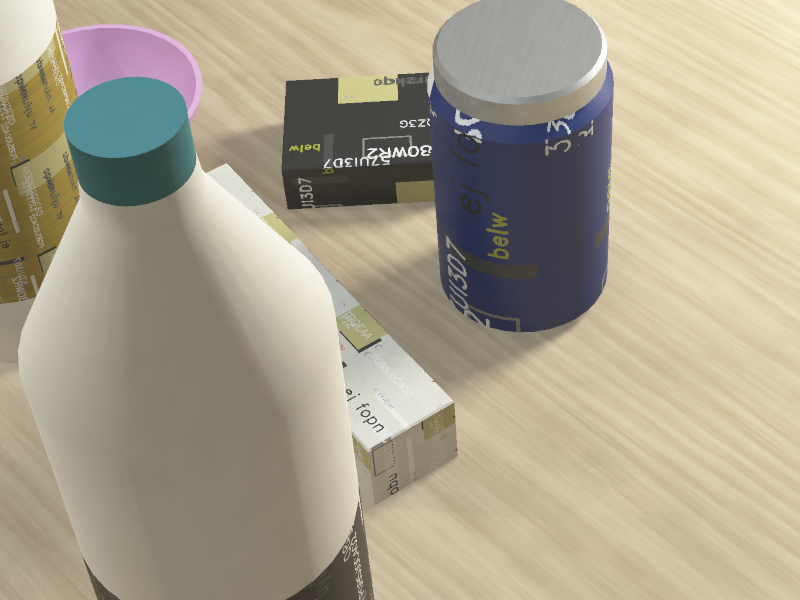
What's the spatial distance between the bottle at (189, 377) and the jar at (521, 161)?
roughly 286 millimetres
What's the front-to-back distance from the jar at (521, 161) to the box at (357, 141), relative to the camera?
roughly 138 millimetres
closer one? the spot at pixel (431, 435) / the bottle at (189, 377)
the bottle at (189, 377)
distance camera the spot at pixel (576, 206)
roughly 720 millimetres
Tell me if the spot at pixel (475, 38) is beyond 400 millimetres from the camera. Answer yes or no.
yes
Please estimate how far the spot at pixel (443, 125) lies from the spot at pixel (431, 435).
roughly 128 millimetres
Distance of the spot at pixel (443, 125) from the lens?
roughly 701 millimetres
